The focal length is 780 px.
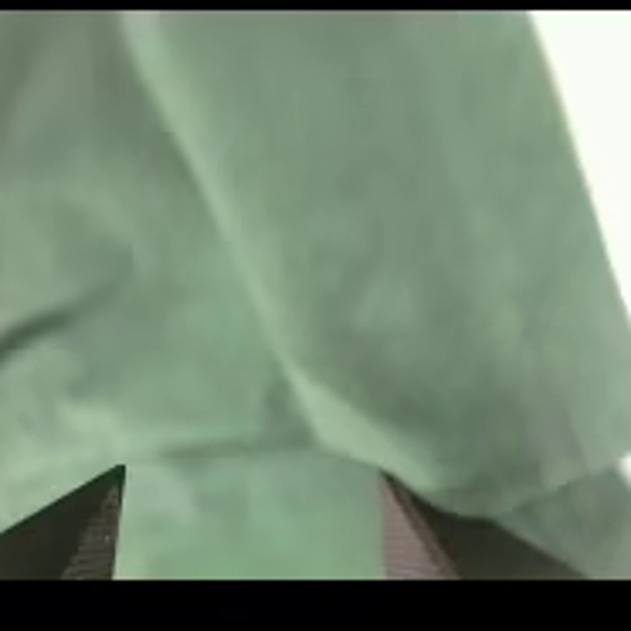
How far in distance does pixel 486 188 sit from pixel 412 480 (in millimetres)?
69

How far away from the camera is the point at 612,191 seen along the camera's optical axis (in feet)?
0.438

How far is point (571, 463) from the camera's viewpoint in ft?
0.517

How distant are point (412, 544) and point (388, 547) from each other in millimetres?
21

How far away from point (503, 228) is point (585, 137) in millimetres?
20

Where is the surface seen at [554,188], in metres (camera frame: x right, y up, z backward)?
(0.040, 0.022, -0.137)

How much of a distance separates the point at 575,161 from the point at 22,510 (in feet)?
0.646

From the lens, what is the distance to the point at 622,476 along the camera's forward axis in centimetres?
15.4

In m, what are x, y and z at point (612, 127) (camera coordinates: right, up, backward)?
(0.047, 0.030, -0.130)

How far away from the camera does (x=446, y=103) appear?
0.453 ft

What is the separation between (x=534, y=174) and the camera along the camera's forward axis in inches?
5.42

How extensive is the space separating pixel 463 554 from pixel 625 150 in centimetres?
7.5

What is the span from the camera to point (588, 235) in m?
0.138

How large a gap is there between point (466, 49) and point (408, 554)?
10.5 cm

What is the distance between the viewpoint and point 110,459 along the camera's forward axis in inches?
8.89

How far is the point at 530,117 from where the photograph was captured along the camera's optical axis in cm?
13.4

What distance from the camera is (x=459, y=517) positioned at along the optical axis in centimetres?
16.0

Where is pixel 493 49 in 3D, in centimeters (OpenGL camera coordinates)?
(2.9, 4.3, -13.1)
